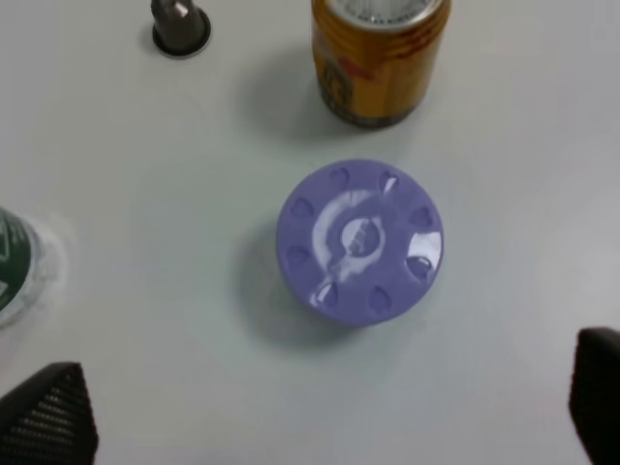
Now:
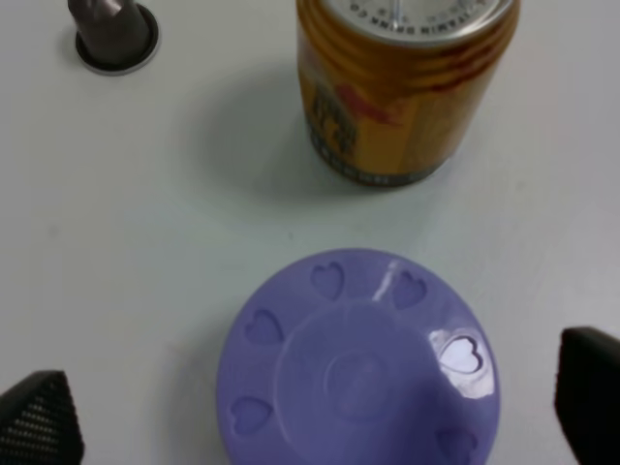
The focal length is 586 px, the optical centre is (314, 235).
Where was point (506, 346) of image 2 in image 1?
[458, 227]
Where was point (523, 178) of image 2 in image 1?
[469, 117]
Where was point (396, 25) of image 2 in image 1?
[373, 19]
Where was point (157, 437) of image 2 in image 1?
[232, 294]
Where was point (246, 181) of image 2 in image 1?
[278, 128]
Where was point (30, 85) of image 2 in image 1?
[123, 69]
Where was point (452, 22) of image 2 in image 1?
[406, 16]
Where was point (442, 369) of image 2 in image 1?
[409, 225]
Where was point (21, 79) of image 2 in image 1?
[116, 65]
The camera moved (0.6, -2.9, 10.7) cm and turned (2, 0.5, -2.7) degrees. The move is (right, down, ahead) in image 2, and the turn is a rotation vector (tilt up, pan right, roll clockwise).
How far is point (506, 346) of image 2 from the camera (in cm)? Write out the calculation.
Match in image 1: (458, 227)
Lens distortion: small
With the camera's turn undone = (458, 227) rotated by (-2, -0.5, 2.7) degrees = (452, 254)
Shift in y = 254 - 346 = -92 px
Pixels from centre = 254 - 235 = 19 px
Depth = (focal length * move down - pixels from centre * move ahead) / shift = (586 * (-2.9) - 19 * 10.7) / (-92) = (-1699.4 - 203.3) / (-92) = -1902.7 / (-92) = 20.7 cm
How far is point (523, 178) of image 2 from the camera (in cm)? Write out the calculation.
Match in image 1: (469, 117)
Lens distortion: small
With the camera's turn undone = (469, 117) rotated by (-2, -0.5, 2.7) degrees = (467, 146)
Shift in x = 467 - 523 = -56 px
Pixels from centre = 467 - 314 = 153 px
Depth = (focal length * move right - pixels from centre * move ahead) / shift = (586 * 0.6 - 153 * 10.7) / (-56) = (351.6 - 1637.1) / (-56) = -1285.5 / (-56) = 23.0 cm
